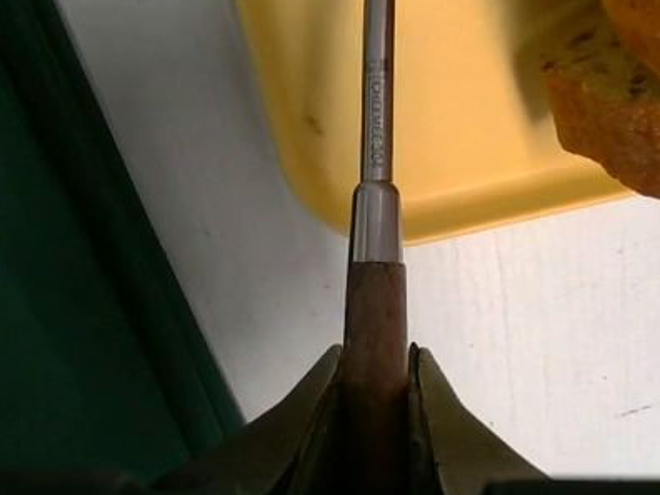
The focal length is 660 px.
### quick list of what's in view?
Yellow tray, metal utensil with brown handle, orange-brown food-like pieces, green material, gripper fingers

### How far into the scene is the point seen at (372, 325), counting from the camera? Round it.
About 4 inches.

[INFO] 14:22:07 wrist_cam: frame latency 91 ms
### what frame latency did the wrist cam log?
The wrist cam logged a frame latency of 91 ms.

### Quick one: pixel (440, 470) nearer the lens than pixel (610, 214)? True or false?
True.

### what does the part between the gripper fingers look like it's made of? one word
Wood

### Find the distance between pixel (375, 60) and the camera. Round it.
About 5 inches.

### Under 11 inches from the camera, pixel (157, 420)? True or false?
True.

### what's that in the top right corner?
Orange-brown chunks, maybe bread

